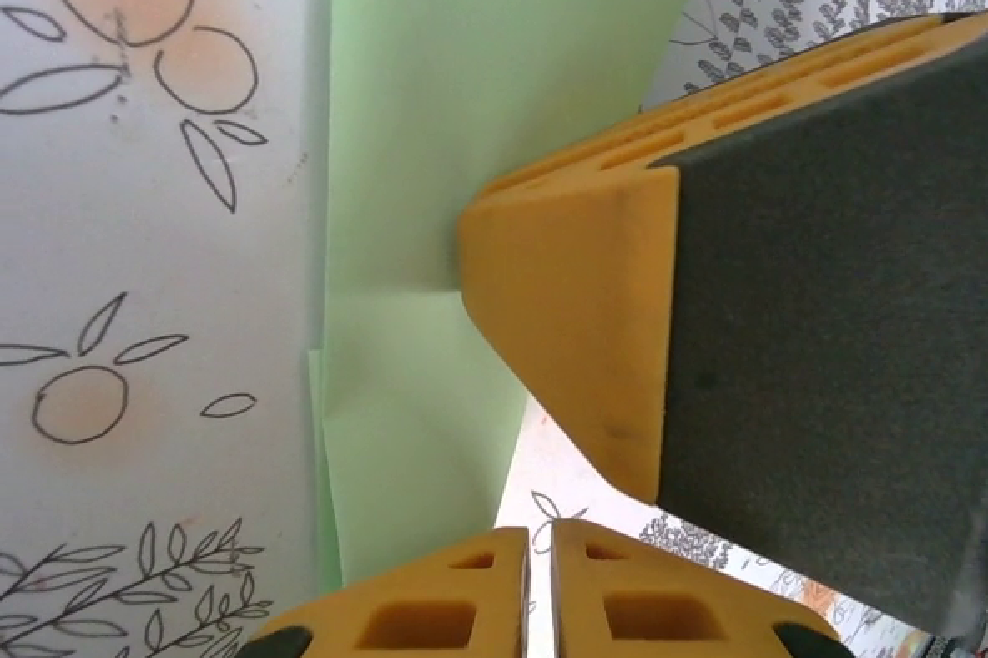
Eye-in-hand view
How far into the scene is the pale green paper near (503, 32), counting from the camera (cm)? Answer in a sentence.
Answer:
The estimated depth of the pale green paper near (503, 32) from the camera is 9.1 centimeters.
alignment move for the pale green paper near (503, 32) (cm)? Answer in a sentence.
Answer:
Along its own axes, the gripper should go toward the pale green paper near (503, 32) by 0.6 centimeters to the left and 6.7 centimeters up.
